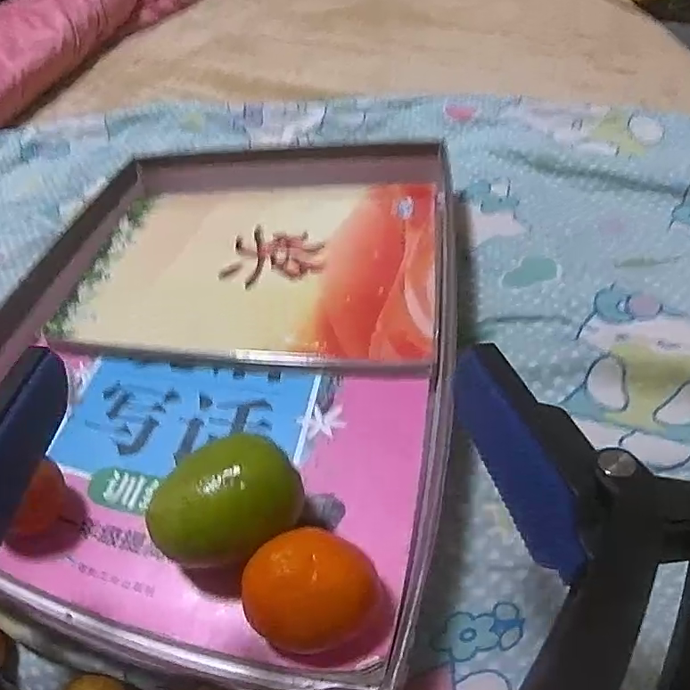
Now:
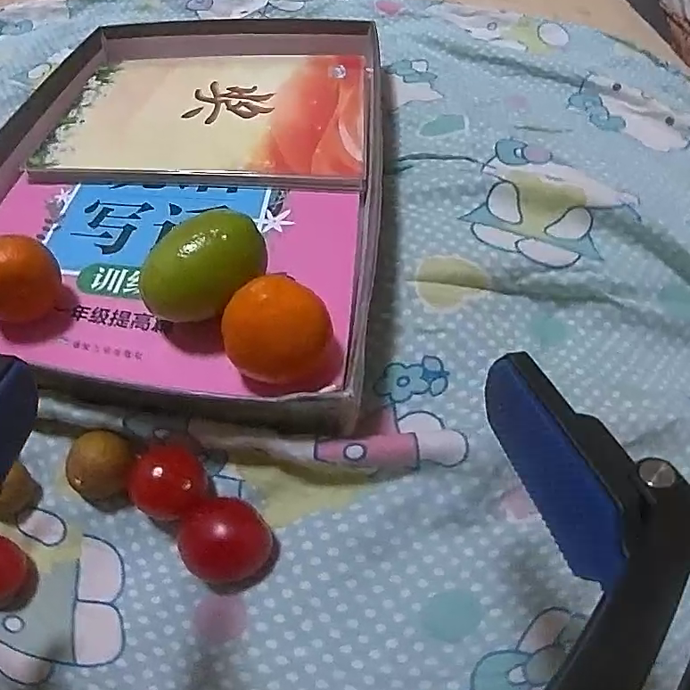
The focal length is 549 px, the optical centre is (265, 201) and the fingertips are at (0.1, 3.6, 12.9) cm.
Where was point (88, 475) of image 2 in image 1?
out of view
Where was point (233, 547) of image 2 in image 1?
out of view
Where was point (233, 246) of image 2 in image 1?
[257, 491]
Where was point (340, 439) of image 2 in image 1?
out of view
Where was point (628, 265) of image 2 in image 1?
out of view
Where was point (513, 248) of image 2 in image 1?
[617, 446]
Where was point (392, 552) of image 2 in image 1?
out of view
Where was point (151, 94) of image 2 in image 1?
[187, 241]
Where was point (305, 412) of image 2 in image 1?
out of view
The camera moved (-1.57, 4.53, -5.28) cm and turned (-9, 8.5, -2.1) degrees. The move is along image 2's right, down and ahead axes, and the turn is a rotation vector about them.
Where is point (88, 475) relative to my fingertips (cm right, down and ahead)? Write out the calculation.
In image 1: out of view, so can't triangulate
Depth by eye ~ 17.2 cm
Right of the camera ~ -6.3 cm
Down from the camera ~ 9.8 cm
From the fingertips = (right, down, depth) - fingertips = (-6.3, 9.8, 17.2) - (0.1, 3.6, 12.9) = (-6.4, 6.2, 4.3) cm
Between the fingers? no
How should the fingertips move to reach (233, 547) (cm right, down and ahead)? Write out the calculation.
In image 1: out of view, so can't triangulate
Depth by eye ~ 14.9 cm
Right of the camera ~ -1.0 cm
Down from the camera ~ 11.0 cm
From the fingertips = (right, down, depth) - fingertips = (-1.0, 11.0, 14.9) - (0.1, 3.6, 12.9) = (-1.1, 7.4, 2.0) cm
Between the fingers? no
